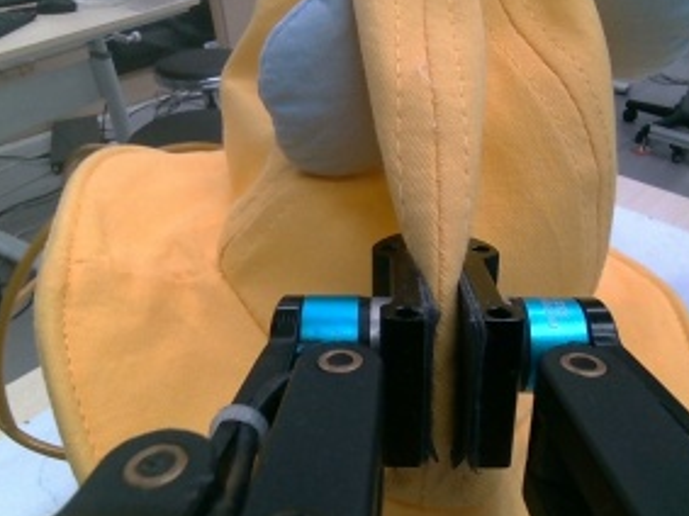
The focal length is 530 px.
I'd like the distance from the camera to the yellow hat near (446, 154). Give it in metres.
Approx. 0.10 metres
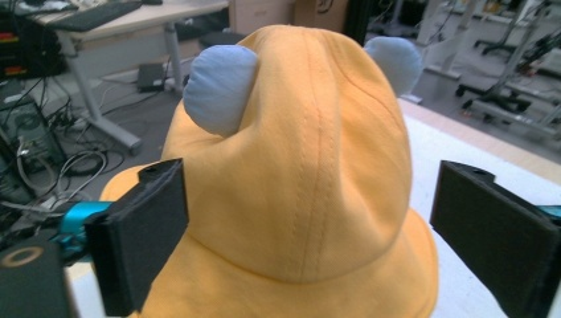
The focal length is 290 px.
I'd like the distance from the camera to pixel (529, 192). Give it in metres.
Approx. 0.48 metres
